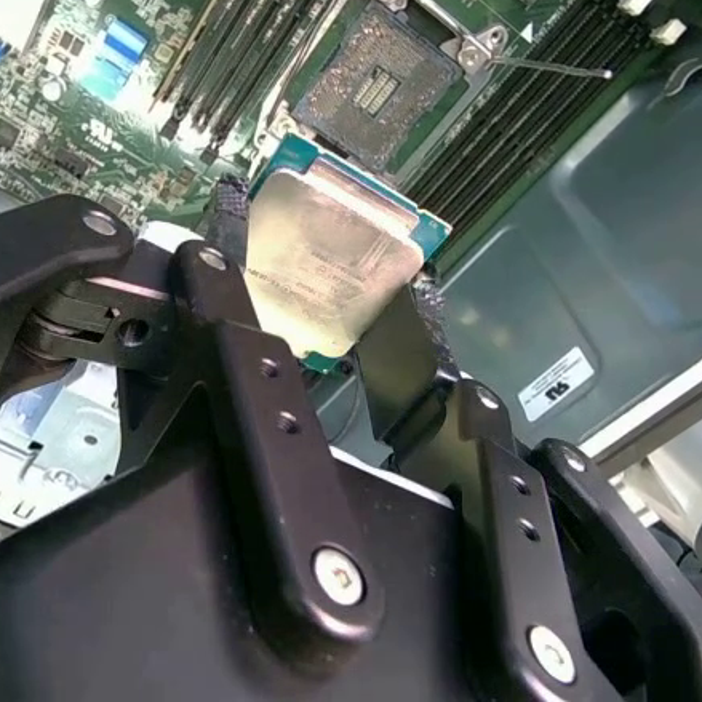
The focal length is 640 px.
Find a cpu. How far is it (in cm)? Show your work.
Pixel: (335, 248)
Opposite edges: (250, 209), (388, 299)
Span in the image = √((388 - 250)² + (299 - 209)²) = 165 px
Physical span ≈ 4.0 cm
Distance from the camera = focal length · physical span / span in the image = 640 · 4.0 / 165 = 15.5 cm
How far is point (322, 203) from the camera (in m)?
0.138
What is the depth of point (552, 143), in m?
0.289
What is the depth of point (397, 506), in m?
0.087
